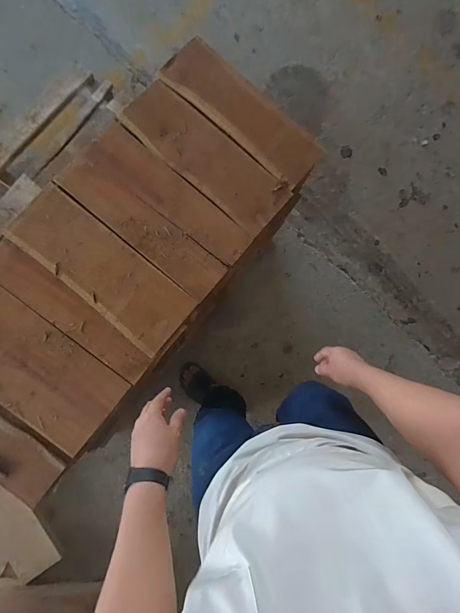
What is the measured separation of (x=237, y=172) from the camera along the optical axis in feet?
3.200

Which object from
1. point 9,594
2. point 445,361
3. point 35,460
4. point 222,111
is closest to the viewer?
point 35,460

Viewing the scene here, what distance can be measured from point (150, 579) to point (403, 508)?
0.320 m

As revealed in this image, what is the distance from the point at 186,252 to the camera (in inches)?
36.40

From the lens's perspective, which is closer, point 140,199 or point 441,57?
point 140,199

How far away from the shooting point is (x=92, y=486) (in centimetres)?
134.6

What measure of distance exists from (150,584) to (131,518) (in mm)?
75

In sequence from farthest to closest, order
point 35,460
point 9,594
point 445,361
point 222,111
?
point 445,361 > point 9,594 > point 222,111 > point 35,460

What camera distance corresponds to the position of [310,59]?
162.1cm

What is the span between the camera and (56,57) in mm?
1505

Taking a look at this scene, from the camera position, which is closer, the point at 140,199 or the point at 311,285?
the point at 140,199

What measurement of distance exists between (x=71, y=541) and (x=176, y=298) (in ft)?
3.475

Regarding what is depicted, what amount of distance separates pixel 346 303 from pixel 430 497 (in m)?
1.161

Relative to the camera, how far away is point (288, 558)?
10.90 inches

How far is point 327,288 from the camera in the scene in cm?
146.9

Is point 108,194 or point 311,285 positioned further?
point 311,285

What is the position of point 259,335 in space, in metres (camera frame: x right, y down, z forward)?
(0.120, 0.118, 1.411)

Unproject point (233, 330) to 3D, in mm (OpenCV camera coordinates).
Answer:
(13, 94, 1373)

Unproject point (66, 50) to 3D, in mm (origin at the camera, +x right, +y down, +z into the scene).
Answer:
(-721, -1127, 1519)

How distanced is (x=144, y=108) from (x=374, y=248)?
3.525 feet

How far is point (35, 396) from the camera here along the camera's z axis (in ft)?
2.922

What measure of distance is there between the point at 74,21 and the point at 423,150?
1.709 metres

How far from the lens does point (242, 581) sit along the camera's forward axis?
26.9 cm
